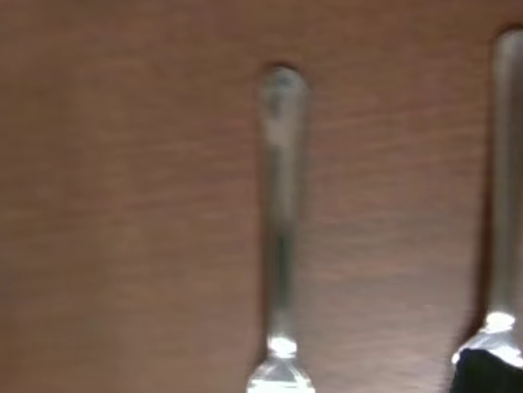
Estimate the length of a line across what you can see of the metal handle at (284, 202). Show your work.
Actual size ≈ 12.5 cm
Endpoints: (284, 69), (284, 357)
Size in pixels = 357 − 69 = 288 px
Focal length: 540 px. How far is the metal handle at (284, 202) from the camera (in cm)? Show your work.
Distance from the camera = focal length × actual size / size in pixels = 540 × 12.5 / 288 = 23.4 cm
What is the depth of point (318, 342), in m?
0.235
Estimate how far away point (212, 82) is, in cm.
22.8
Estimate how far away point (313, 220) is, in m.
0.230
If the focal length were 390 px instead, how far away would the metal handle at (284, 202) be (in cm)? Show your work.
Distance from the camera = focal length × actual size / size in pixels = 390 × 12.5 / 288 = 16.9 cm
